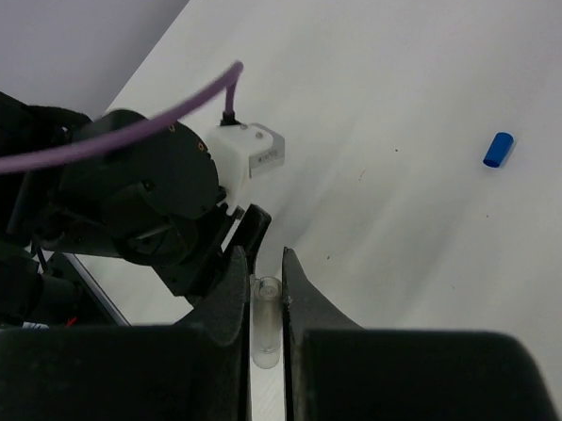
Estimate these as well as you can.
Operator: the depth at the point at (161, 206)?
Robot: 182 mm.
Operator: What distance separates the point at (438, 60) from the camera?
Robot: 419 mm.
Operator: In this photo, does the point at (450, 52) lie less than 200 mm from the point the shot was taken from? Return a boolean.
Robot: False
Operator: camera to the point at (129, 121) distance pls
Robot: 176 mm.
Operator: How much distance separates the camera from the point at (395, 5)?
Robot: 479 mm.
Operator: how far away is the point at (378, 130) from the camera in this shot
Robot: 417 mm.
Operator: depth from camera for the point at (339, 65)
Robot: 479 mm.
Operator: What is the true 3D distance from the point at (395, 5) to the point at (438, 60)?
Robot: 119 mm.
